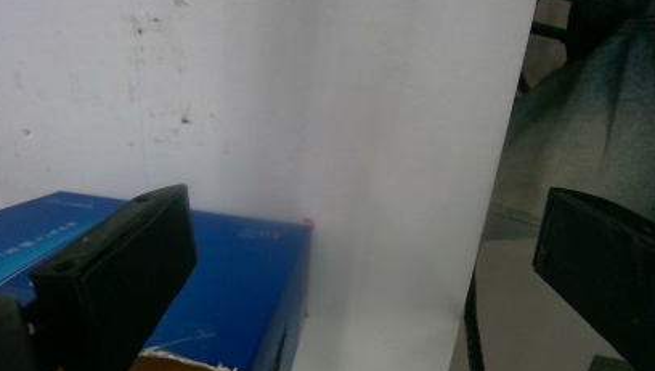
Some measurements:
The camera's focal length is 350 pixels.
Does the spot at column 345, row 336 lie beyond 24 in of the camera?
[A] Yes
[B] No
B
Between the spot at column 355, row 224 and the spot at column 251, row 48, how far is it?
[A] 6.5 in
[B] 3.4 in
A
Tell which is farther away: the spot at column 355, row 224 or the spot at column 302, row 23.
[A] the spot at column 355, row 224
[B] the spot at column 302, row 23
A
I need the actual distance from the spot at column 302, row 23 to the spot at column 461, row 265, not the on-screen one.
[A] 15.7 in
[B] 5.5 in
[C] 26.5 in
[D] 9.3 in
D
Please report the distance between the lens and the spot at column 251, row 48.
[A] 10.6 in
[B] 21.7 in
A
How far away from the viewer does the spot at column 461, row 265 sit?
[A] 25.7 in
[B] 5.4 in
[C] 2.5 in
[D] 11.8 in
D
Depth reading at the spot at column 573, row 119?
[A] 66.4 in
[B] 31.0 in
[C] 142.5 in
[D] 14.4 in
D
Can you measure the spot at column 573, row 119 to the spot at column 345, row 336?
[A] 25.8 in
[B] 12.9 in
B
